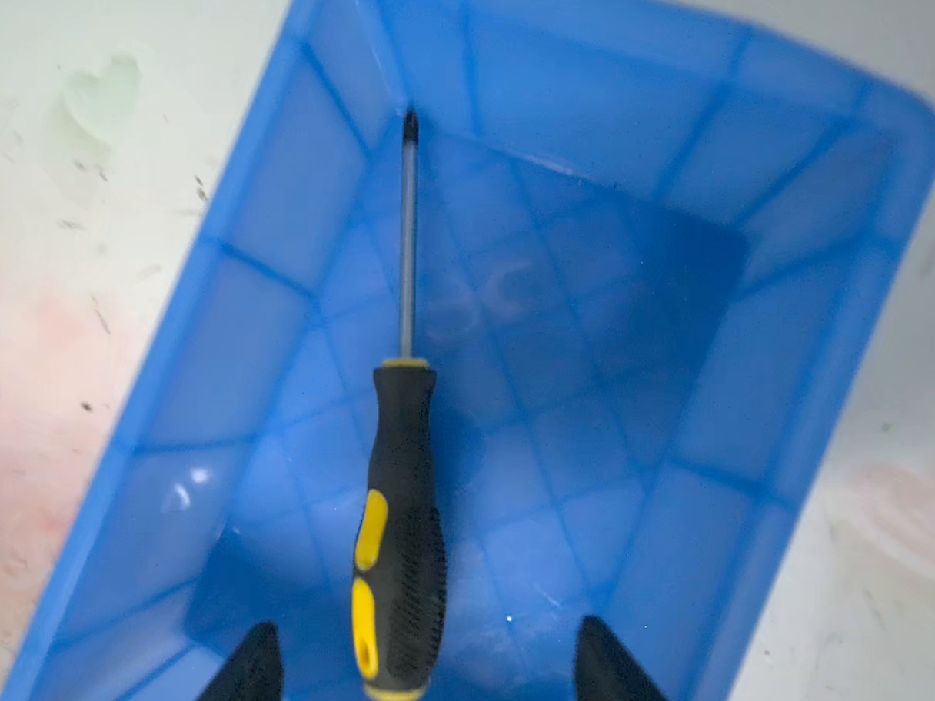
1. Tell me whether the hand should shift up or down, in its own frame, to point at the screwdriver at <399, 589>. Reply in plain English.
For pointing at the screwdriver at <399, 589>, the required vertical shift in the gripper's frame is down.
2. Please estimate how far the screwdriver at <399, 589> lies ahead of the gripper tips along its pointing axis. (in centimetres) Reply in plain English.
The remaining forward travel before the fingers are even with the screwdriver at <399, 589> is 2.7 cm.
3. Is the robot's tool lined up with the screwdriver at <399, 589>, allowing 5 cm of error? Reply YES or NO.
YES
